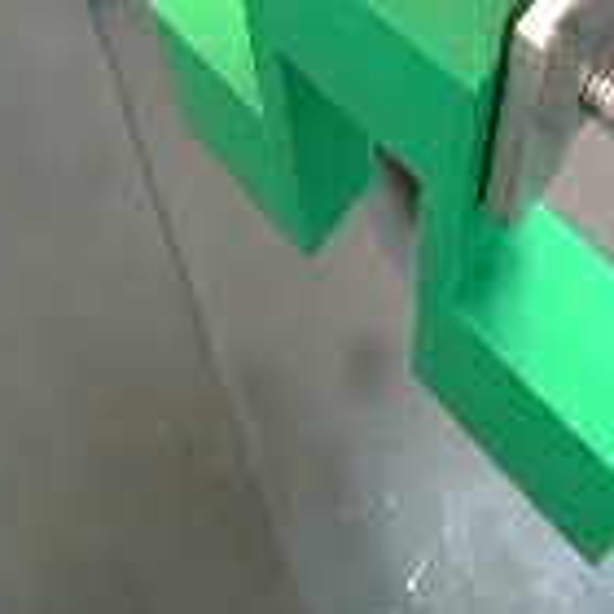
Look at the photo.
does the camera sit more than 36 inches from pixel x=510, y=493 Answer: no
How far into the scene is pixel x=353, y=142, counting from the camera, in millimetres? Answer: In this image, the depth of pixel x=353, y=142 is roughly 199 millimetres.
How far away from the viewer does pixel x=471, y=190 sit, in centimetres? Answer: Pixel x=471, y=190 appears at a camera distance of 12.5 centimetres.
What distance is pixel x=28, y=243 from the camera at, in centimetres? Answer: Measured from the camera, pixel x=28, y=243 is 37.0 centimetres away.
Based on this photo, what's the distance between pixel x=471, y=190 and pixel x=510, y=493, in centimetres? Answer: From pixel x=471, y=190 to pixel x=510, y=493 it is 26.6 centimetres.
